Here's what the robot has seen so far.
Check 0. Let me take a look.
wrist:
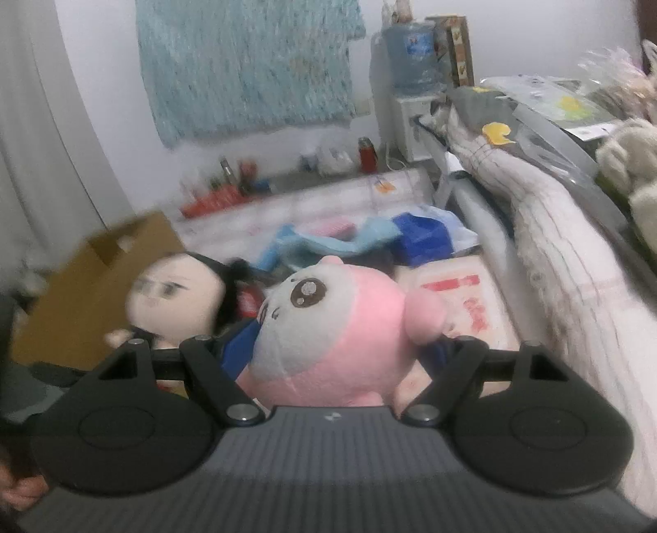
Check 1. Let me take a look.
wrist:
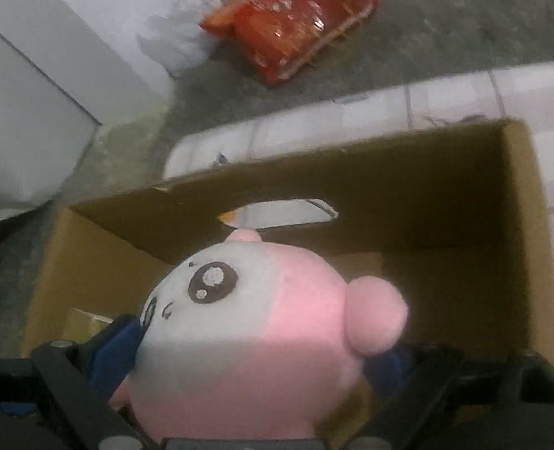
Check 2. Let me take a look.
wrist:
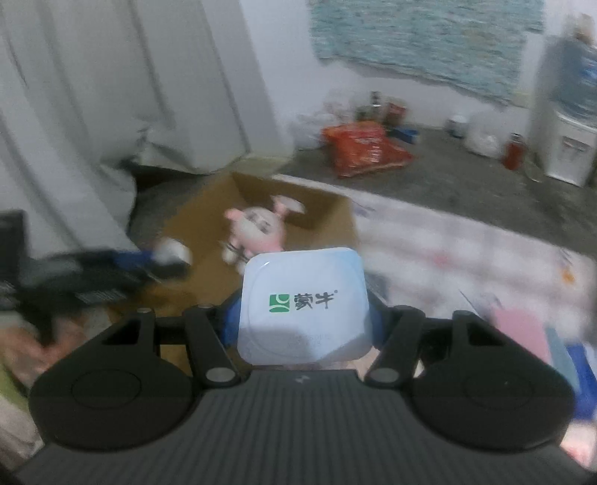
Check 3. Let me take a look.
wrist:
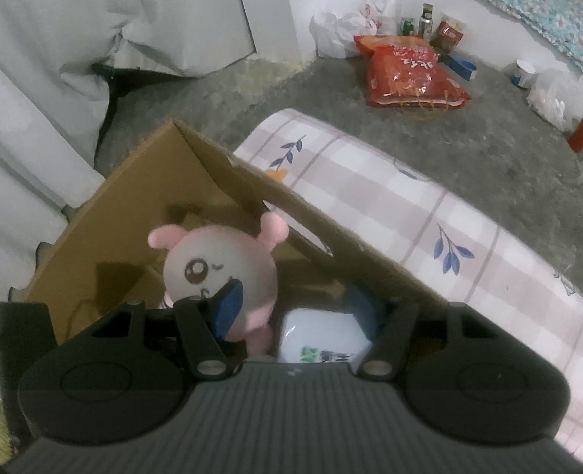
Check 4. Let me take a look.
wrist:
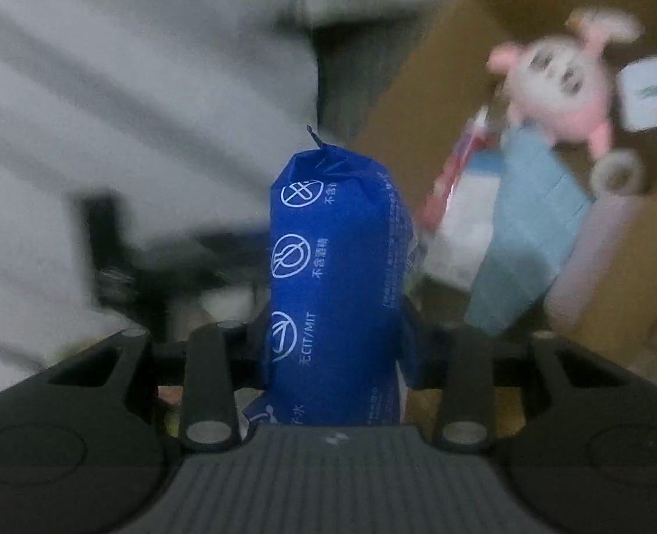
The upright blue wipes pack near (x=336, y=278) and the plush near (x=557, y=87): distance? 1.0 ft.
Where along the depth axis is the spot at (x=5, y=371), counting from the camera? 4.3 ft.
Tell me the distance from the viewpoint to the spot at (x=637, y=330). 0.7 ft.
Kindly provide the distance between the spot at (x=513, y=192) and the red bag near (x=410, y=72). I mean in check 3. 1.7 ft.
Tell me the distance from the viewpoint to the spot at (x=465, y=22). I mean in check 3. 2.8 ft.
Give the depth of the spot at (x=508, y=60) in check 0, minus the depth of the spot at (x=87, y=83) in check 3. 1.5 ft.
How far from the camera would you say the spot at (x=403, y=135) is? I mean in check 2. 5.2 ft.
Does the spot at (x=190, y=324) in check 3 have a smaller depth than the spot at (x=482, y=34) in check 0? Yes.
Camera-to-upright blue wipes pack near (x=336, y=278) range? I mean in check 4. 0.3 ft.
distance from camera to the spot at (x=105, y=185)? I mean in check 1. 4.1 ft.
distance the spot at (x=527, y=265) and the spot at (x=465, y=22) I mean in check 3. 4.4 ft.
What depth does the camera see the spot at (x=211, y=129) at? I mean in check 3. 3.2 ft.
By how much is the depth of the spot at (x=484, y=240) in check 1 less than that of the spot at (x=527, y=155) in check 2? 3.2 ft.
